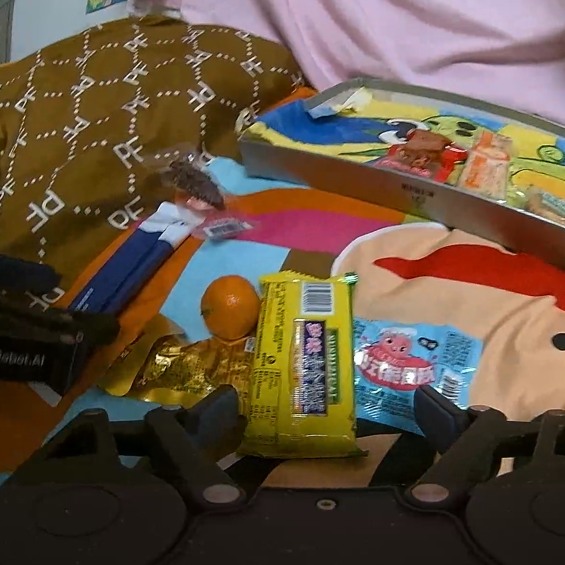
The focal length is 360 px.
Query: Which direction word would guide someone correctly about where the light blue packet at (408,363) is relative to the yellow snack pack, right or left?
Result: right
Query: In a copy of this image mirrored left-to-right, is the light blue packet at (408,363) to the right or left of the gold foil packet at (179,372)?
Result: left
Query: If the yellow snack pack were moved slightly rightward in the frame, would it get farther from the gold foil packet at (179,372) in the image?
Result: yes
